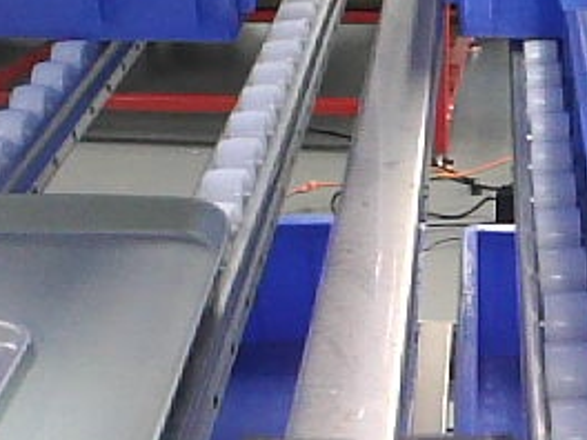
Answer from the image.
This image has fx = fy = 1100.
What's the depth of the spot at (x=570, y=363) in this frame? approximately 0.444 m
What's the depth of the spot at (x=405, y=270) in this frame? approximately 0.454 m
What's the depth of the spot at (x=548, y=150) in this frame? approximately 0.616 m
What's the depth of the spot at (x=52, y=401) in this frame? approximately 0.420 m
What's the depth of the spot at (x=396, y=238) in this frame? approximately 0.478 m
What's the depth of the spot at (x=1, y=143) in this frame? approximately 0.704 m
